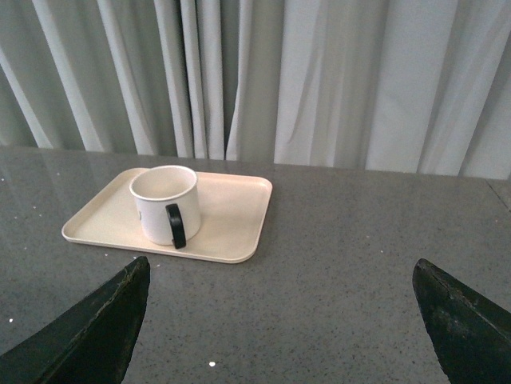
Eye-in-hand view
**How far are the tips of the gripper jaws from the mug?
(A) 33 cm (B) 9 cm (C) 17 cm**
A

